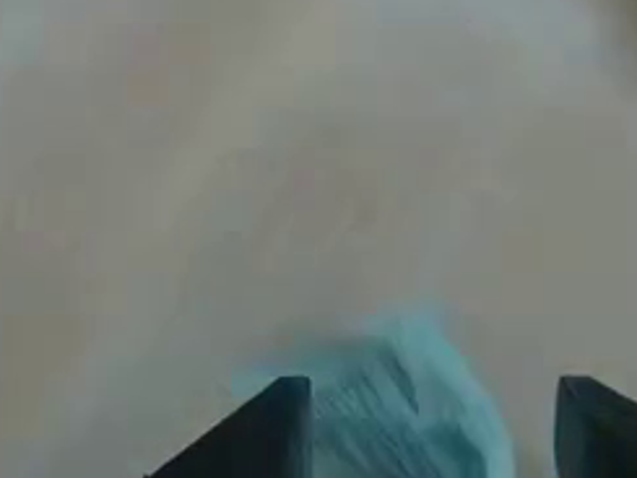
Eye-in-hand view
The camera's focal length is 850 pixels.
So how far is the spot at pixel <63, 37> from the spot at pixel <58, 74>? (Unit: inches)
0.3 inches
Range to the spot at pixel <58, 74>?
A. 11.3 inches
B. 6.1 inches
B.
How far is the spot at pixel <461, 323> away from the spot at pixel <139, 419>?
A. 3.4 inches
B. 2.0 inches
B.
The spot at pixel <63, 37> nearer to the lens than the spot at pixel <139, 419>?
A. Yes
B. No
B.
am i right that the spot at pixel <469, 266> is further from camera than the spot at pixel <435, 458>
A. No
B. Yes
B.
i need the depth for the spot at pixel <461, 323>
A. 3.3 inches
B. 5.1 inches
B.
